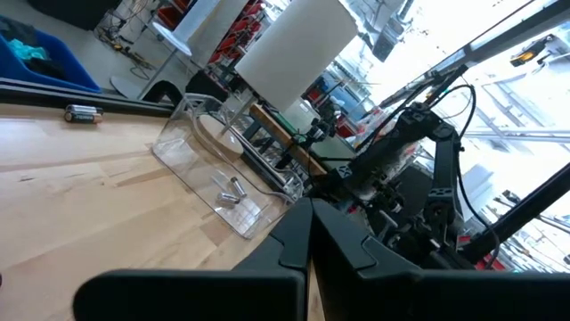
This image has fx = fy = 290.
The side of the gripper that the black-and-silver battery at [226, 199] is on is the left.
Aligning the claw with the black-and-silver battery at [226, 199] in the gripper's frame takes 12.3 centimeters left and 18.8 centimeters down.
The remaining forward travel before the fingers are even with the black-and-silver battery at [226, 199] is 38.0 centimeters.
